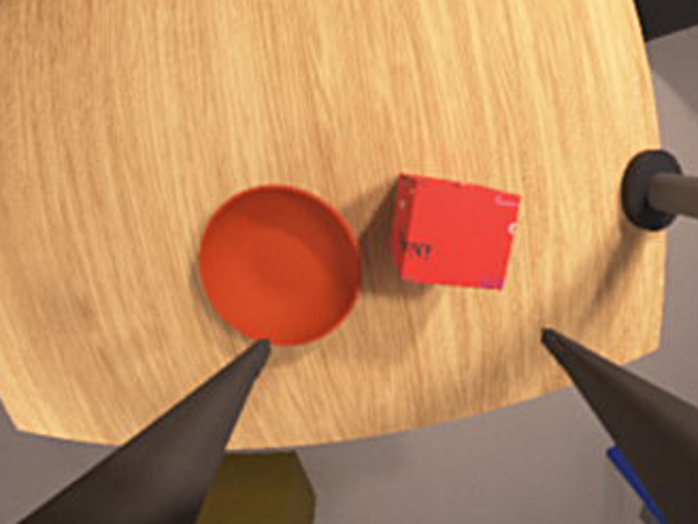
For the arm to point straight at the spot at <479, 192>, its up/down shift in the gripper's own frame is 4 centimeters up.
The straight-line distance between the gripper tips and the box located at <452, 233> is 12 centimeters.
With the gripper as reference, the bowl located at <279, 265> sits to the left.
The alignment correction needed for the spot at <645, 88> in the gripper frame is 28 centimeters to the right and 15 centimeters up.
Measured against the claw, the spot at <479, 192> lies right.
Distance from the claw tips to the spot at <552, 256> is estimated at 27 centimeters.
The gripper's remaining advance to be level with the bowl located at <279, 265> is 20 centimeters.
